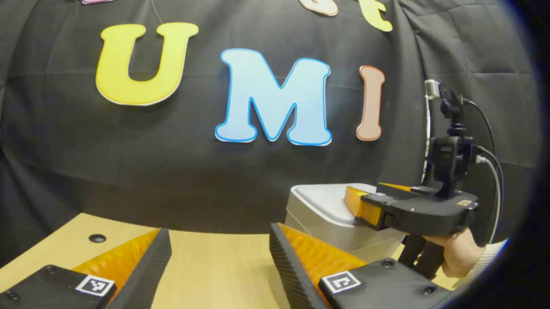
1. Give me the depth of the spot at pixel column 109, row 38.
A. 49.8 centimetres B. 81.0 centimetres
A
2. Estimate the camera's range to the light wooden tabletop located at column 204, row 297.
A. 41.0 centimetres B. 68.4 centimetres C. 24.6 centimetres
A
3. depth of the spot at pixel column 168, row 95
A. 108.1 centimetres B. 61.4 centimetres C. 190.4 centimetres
B
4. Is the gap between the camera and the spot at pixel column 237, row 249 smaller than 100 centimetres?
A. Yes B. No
A
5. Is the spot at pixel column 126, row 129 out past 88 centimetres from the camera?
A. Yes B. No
B
